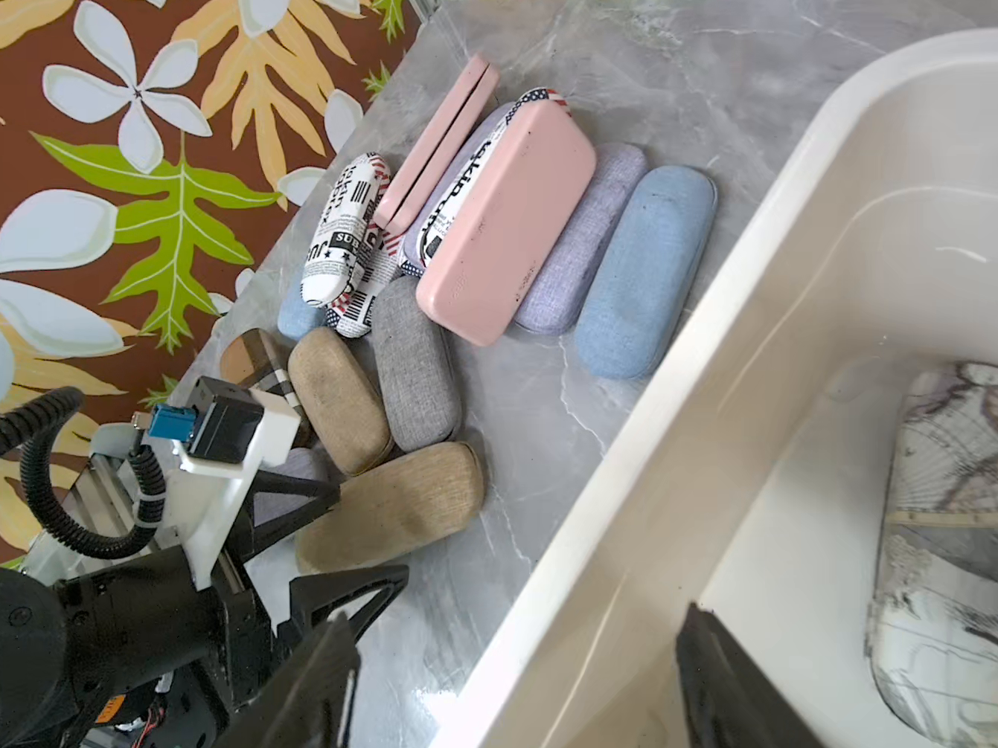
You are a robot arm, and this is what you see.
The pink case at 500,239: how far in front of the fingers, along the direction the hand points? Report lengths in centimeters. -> About 29 centimeters.
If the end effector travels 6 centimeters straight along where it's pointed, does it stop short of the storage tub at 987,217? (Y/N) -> Y
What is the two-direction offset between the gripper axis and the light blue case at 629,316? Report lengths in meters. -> It's 0.09 meters right and 0.04 meters down.
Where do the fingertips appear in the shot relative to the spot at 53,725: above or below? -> The fingertips appear above the spot at 53,725 in the shot.
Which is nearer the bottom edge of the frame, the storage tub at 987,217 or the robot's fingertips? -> The robot's fingertips are closer to the bottom edge than the storage tub at 987,217.
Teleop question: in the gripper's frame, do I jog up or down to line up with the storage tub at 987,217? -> Move the gripper up.
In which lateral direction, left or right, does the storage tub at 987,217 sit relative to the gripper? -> Confirmed: right.
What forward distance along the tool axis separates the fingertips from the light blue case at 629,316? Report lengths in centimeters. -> Looks like 26 centimeters.
